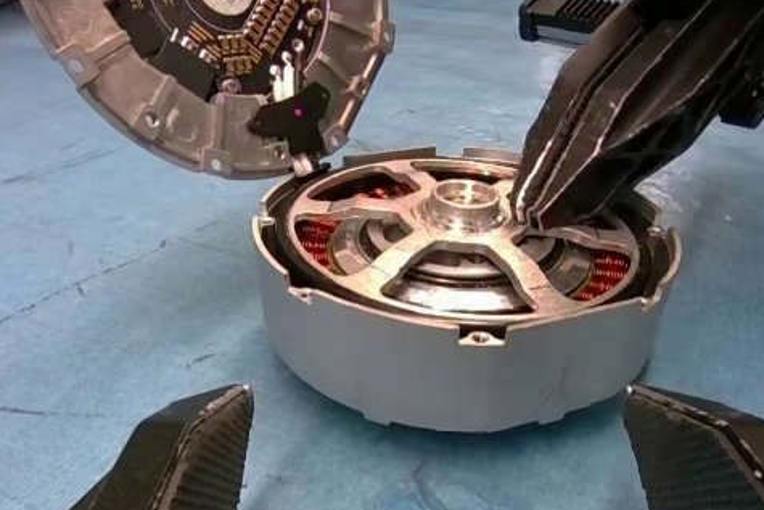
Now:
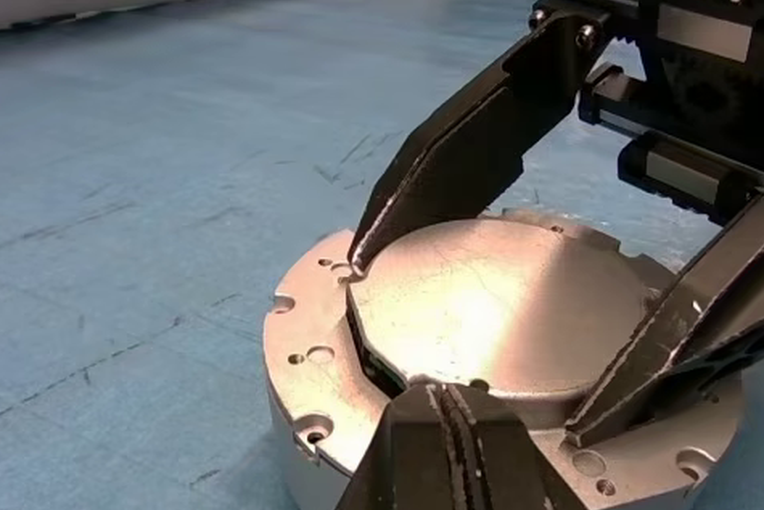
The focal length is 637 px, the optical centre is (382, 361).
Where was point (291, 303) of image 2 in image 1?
moved
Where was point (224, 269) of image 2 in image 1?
[205, 201]
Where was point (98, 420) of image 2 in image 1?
[95, 322]
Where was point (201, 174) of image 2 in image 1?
hidden
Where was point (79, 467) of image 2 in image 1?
[81, 358]
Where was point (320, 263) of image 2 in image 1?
moved
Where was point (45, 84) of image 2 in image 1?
[12, 57]
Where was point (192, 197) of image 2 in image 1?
hidden
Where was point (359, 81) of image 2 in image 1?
hidden
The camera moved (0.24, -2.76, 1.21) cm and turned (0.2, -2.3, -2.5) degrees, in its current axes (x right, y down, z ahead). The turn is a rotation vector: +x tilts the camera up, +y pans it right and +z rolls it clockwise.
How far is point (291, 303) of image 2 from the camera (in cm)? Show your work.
Match in image 1: it moved, so can't triangulate
Estimated depth ≈ 13.5 cm
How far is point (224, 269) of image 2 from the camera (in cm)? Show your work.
Match in image 1: (205, 201)
Lens distortion: small
With the camera's turn undone = (205, 201) rotated by (-0.2, 2.3, 2.5) degrees = (239, 198)
Shift in y = 198 − 269 = -71 px
Pixels from centre = 198 − 361 = -163 px
Depth = (focal length × move down − pixels from centre × move ahead) ÷ shift = (637 × (-2.76) − (-163) × 1.21) ÷ (-71) = (-1758.12 − (-197.23)) ÷ (-71) = -1560.89 ÷ (-71) = 22.0 cm
